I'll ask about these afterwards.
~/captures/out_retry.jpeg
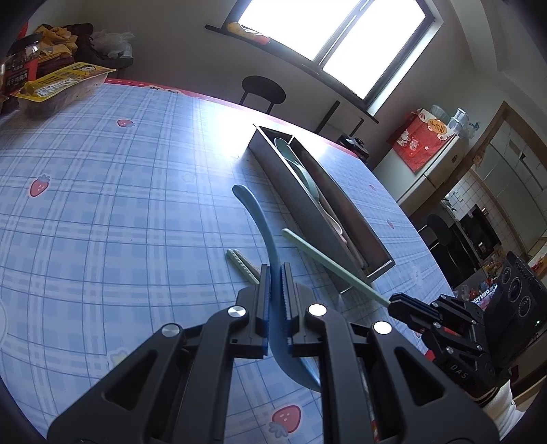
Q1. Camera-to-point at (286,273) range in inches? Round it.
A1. About 4 inches.

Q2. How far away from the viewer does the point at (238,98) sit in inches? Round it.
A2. About 43 inches.

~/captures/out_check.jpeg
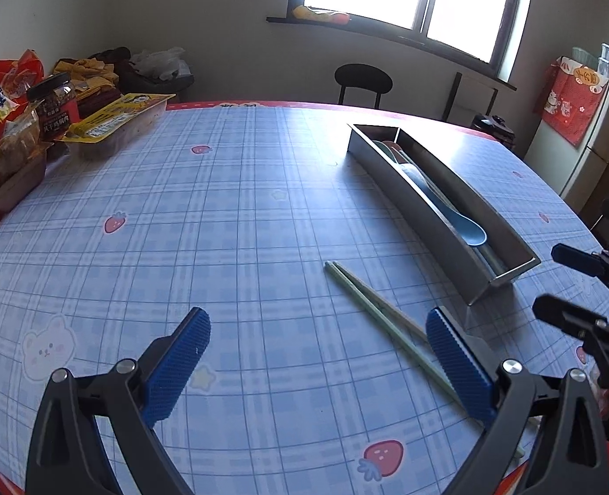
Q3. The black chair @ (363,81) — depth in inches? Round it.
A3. About 38 inches.

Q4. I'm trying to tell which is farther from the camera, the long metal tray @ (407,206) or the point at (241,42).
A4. The point at (241,42).

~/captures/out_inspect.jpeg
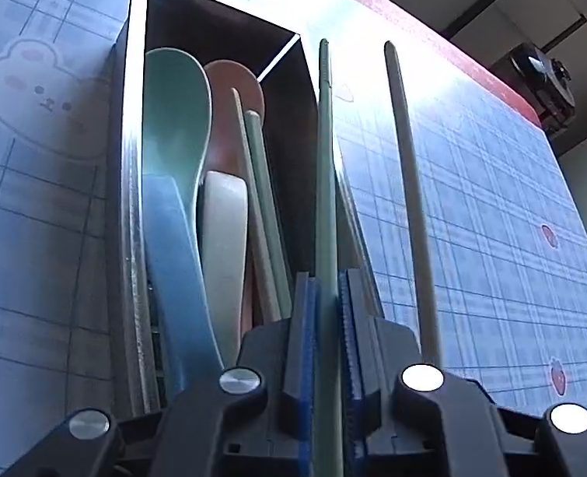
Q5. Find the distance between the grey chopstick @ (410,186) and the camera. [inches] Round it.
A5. About 6 inches.

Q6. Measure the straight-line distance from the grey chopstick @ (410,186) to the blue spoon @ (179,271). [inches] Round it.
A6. About 3 inches.

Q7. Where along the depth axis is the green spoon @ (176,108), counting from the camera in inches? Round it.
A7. About 7 inches.

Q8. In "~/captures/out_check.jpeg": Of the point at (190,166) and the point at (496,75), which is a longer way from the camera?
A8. The point at (496,75).

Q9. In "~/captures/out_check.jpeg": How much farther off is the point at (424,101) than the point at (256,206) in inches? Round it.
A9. About 38 inches.

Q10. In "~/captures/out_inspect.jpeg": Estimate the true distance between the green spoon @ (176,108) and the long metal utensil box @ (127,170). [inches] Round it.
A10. About 2 inches.

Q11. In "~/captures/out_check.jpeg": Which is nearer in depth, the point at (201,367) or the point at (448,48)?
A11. The point at (201,367).

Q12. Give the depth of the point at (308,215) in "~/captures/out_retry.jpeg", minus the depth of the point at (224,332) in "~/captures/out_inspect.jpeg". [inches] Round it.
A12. 4 inches.

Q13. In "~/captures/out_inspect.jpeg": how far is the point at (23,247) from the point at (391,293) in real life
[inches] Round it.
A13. About 7 inches.

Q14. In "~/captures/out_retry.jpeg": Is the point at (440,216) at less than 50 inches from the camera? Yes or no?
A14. No.

